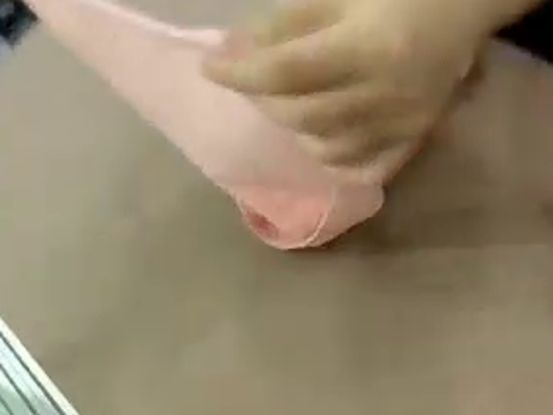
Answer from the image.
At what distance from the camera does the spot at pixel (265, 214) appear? The spot at pixel (265, 214) sits about 692 mm away.
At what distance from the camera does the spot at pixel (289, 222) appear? The spot at pixel (289, 222) sits about 676 mm away.
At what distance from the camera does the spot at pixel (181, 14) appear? The spot at pixel (181, 14) sits about 965 mm away.
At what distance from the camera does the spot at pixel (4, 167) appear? The spot at pixel (4, 167) sits about 945 mm away.
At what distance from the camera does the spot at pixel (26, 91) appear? The spot at pixel (26, 91) sits about 1021 mm away.
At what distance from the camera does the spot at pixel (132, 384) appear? The spot at pixel (132, 384) sits about 690 mm away.
